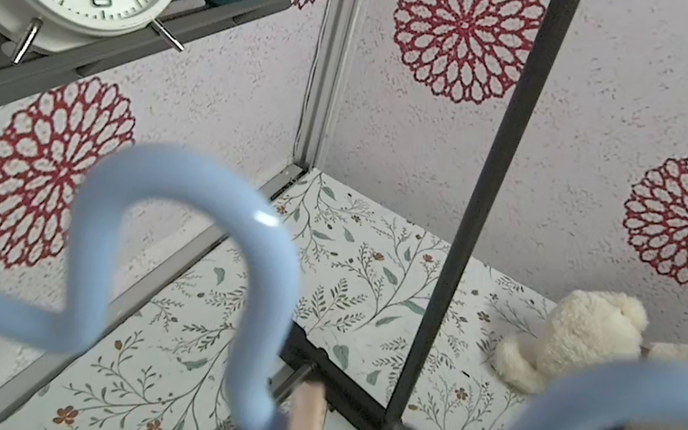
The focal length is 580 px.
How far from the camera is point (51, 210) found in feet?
1.74

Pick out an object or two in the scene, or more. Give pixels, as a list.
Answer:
- pale blue arched hanger (179, 157)

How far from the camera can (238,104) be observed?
0.74 meters

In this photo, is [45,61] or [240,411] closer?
[240,411]

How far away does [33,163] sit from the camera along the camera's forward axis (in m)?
0.48

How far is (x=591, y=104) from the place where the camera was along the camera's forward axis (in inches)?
29.88

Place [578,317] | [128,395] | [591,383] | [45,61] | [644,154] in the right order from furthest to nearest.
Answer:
[644,154], [578,317], [128,395], [45,61], [591,383]

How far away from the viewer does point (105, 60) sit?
1.097ft

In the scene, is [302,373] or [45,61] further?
[302,373]

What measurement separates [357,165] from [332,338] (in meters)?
0.38

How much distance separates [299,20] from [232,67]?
146 mm

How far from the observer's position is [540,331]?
75.2 cm

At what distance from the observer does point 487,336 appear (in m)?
0.73

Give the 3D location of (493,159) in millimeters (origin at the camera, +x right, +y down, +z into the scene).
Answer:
(104, -39, 408)

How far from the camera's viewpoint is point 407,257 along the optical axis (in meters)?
0.80

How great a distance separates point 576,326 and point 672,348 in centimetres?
10.0

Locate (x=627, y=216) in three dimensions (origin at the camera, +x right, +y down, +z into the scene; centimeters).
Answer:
(38.7, -0.3, 80.0)

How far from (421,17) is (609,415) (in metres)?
0.80
